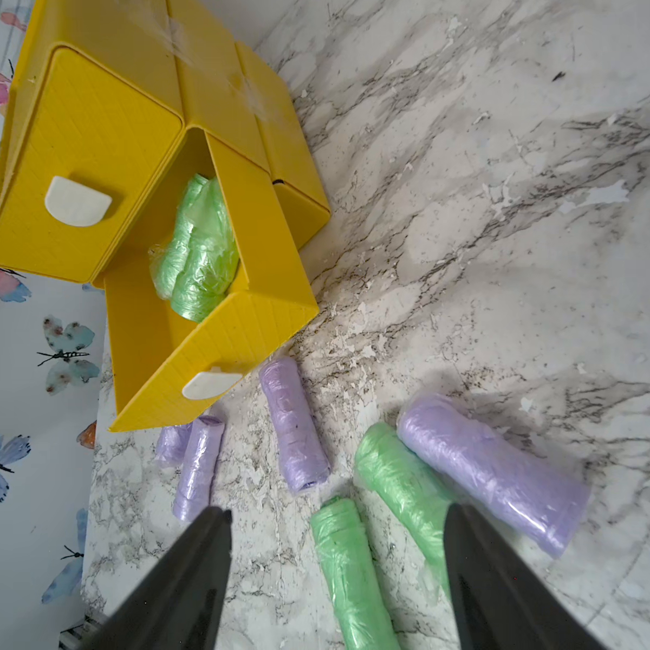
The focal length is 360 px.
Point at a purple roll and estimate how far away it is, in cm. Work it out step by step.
Location: (528, 495)
Edge pixels: (473, 496), (507, 443)
Size in the image = sqrt((507 - 473)**2 + (496 - 443)**2) = 63 px
True size ~ 3.3 cm
Depth = focal length * true size / size in the image = 360 * 3.3 / 63 = 18.9 cm
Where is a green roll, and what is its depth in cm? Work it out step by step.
Location: (344, 556)
Edge pixels: (328, 585), (375, 571)
Size in the image = sqrt((375 - 328)**2 + (585 - 571)**2) = 49 px
True size ~ 3.3 cm
Depth = focal length * true size / size in the image = 360 * 3.3 / 49 = 24.2 cm
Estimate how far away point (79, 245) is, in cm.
29.4
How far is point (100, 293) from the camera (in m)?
0.825
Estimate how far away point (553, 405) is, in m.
0.210
